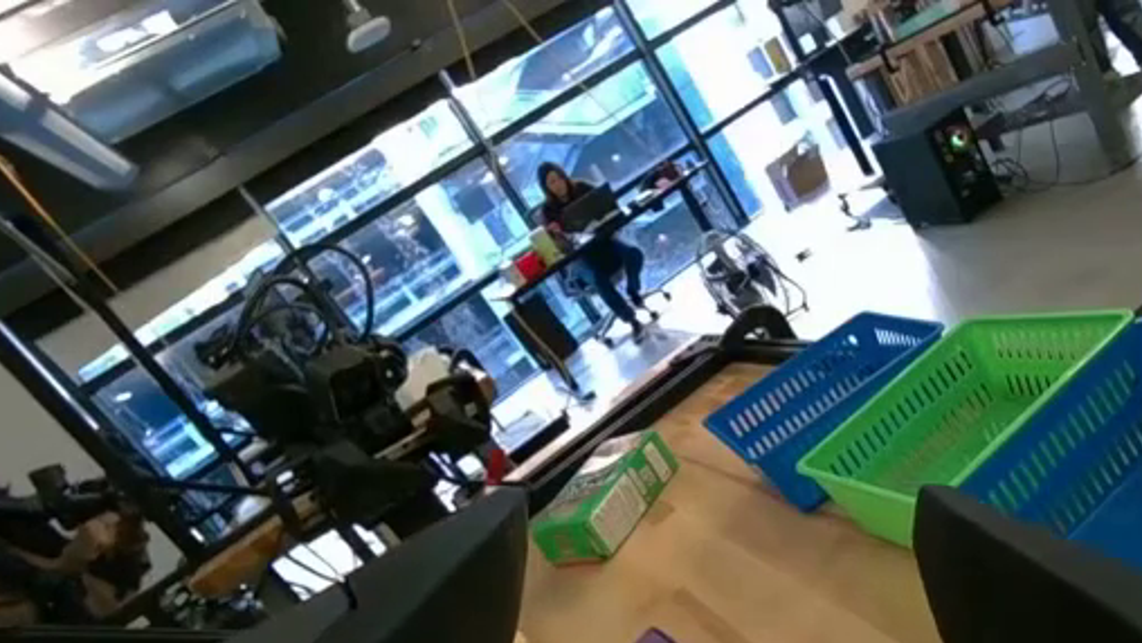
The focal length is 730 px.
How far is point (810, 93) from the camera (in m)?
4.167
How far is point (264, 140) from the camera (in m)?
3.676
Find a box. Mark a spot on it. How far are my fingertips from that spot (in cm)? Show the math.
Where the fingertips would meet: pixel (740, 528), depth ≈ 10.9 cm
Box: pixel (585, 527), depth ≈ 56.1 cm
Forward = object depth - fingertip depth = 56.1 - 10.9 = 45.2 cm
Right of the fingertips ≈ -7.5 cm
Down from the fingertips ≈ 7.6 cm
Straight-line distance = √(forward² + right² + down²) = √(45.2² + (-7.5)² + 7.6²) = 46.4 cm
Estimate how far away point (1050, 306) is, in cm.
230.8
